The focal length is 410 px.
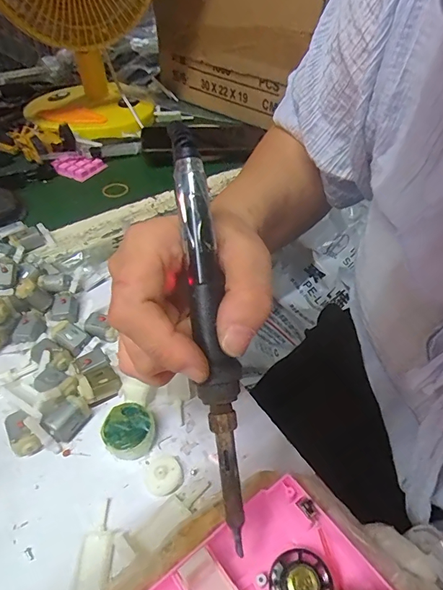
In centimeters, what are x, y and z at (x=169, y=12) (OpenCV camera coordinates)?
(-7.8, -42.2, 61.6)

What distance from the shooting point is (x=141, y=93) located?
0.68 metres

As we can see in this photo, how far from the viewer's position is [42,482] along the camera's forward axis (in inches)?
10.12

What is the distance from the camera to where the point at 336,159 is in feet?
1.04

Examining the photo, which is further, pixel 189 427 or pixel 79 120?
pixel 79 120

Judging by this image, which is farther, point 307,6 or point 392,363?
point 307,6

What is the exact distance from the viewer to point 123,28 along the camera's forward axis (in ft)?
1.79

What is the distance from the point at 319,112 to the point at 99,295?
0.24m

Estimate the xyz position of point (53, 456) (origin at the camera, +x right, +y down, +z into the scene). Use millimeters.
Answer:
(-109, 105, 268)

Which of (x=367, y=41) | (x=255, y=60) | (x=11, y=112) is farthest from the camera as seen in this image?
(x=11, y=112)

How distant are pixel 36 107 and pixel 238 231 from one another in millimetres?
571

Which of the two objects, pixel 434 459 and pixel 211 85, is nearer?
pixel 434 459

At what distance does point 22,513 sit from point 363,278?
10.06 inches

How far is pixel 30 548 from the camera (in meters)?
0.23

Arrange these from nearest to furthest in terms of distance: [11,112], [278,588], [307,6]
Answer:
[278,588], [307,6], [11,112]

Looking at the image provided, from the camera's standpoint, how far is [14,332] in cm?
32.2

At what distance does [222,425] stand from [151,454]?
0.11m

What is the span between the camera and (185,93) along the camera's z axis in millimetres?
666

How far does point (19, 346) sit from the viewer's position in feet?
1.06

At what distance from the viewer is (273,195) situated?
0.30 meters

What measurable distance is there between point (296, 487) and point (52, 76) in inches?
34.10

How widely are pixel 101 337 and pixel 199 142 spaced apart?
37.0 centimetres

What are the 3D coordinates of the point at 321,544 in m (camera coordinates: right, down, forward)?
(0.048, 0.121, 0.200)
